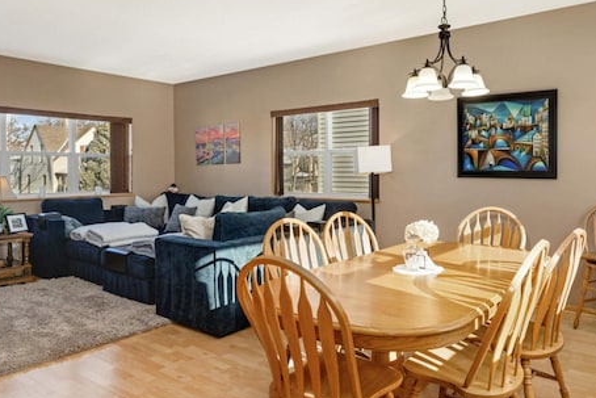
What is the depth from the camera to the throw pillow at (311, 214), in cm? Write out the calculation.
Edge pixels: (293, 210), (325, 211)
True size parallel to the image plane ≈ 34.2 cm
Size in the image = sqrt((325 - 293)^2 + (211 - 210)^2) = 32 px
Focal length ≈ 470 px
Distance = focal length * true size / size in the image = 470 * 34.2 / 32 = 502.3 cm
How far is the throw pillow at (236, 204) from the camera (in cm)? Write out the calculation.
Edge pixels: (220, 209), (248, 209)
True size parallel to the image plane ≈ 33.0 cm
Size in the image = 248 - 220 = 28 px
Distance = focal length * true size / size in the image = 470 * 33.0 / 28 = 553.9 cm
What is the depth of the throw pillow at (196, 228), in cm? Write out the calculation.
Edge pixels: (179, 225), (214, 228)
True size parallel to the image plane ≈ 27.9 cm
Size in the image = sqrt((214 - 179)^2 + (228 - 225)^2) = 35 px
Distance = focal length * true size / size in the image = 470 * 27.9 / 35 = 374.7 cm
